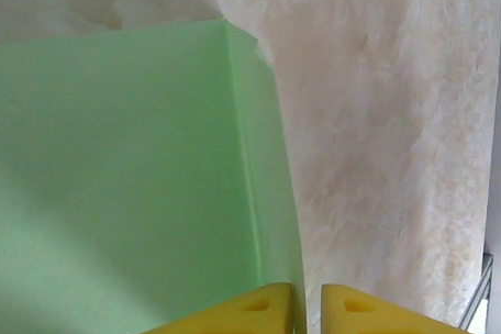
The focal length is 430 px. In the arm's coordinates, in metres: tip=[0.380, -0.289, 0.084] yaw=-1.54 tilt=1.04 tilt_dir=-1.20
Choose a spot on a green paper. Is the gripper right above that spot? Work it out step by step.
Green paper: at (126, 199)
Going straight down, the gripper lands at: (125, 243)
Gap right in the image: about 0.002 m
Gap up in the image: about 0.014 m
Image right, in the arm's axes = (cos(yaw), sin(yaw)) = (cos(-1.54), sin(-1.54)) = (0.031, -1.000)
Image up, in the arm's axes = (-sin(yaw), cos(yaw)) = (1.000, 0.031)
Move = gap right * image right + gap up * image up = 0.002 * (0.031, -1.000) + 0.014 * (1.000, 0.031) = (0.014, -0.002) m
New position = tip + move = (0.380, -0.289) + (0.014, -0.002) = (0.394, -0.291) m
Length of the move = sqrt(0.014^2 + (-0.002)^2) = 0.014 m
Lined up (within 0.02 m)? 0.014 < 0.02, so yes
